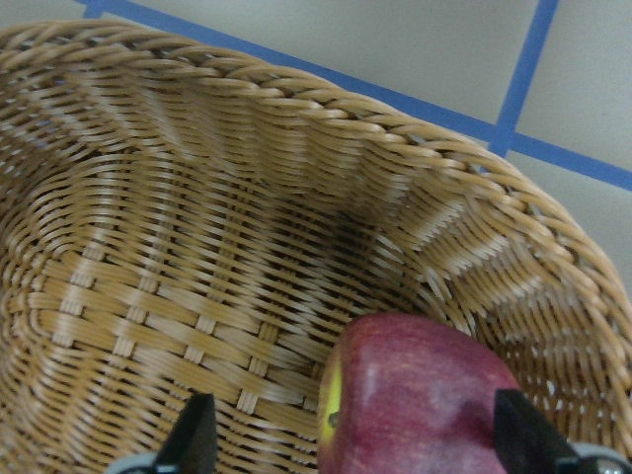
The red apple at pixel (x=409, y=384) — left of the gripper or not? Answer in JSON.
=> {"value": false}
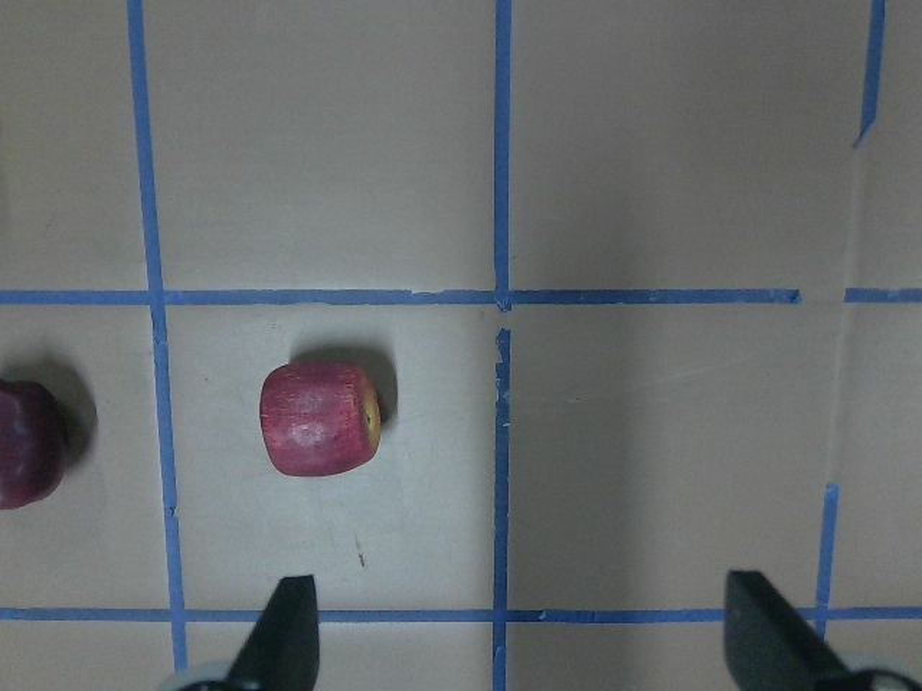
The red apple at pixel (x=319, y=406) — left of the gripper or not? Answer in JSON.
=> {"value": true}
